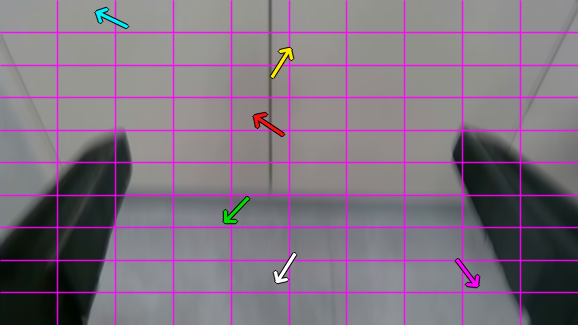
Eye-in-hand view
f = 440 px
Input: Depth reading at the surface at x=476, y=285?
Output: 33.6 inches
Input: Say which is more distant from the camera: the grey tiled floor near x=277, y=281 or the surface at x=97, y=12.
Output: the grey tiled floor near x=277, y=281
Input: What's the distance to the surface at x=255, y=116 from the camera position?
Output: 28.4 inches
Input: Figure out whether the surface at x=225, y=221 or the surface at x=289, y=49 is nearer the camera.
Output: the surface at x=289, y=49
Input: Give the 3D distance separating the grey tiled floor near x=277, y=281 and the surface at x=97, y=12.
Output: 22.3 inches
